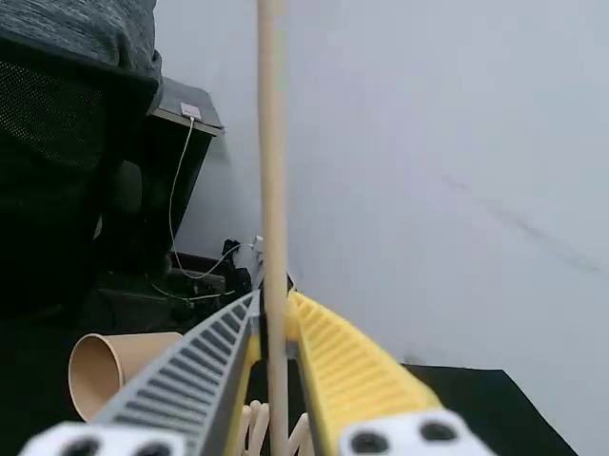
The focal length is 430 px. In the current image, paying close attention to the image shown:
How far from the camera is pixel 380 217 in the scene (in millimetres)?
995

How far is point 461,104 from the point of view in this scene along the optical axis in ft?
2.769

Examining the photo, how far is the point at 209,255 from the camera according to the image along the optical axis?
1.670 metres

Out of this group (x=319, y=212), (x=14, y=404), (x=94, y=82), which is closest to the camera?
(x=14, y=404)

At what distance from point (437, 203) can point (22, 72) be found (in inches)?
28.18

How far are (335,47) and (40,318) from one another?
39.20 inches

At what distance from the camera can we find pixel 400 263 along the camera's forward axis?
928mm

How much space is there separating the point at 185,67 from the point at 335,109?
0.642 meters

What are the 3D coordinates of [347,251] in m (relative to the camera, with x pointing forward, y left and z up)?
(1.082, -0.136, -0.071)

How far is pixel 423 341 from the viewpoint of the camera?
84.6 centimetres

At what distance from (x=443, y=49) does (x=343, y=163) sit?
360 millimetres

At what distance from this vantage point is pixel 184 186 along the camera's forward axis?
1.492m

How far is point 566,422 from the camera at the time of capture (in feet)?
1.998

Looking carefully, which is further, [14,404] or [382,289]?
[382,289]

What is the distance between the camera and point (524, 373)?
2.210 ft

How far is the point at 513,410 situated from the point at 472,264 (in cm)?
24.8

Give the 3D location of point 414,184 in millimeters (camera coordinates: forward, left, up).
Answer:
(918, -257, 82)

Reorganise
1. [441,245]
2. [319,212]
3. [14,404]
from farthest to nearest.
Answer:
[319,212] → [441,245] → [14,404]

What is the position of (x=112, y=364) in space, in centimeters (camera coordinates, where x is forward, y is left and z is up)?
(39.3, 16.4, -12.8)

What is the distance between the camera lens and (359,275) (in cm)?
103.4

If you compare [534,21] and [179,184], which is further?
[179,184]

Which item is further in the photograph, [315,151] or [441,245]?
[315,151]

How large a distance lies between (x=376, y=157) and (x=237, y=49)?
719mm
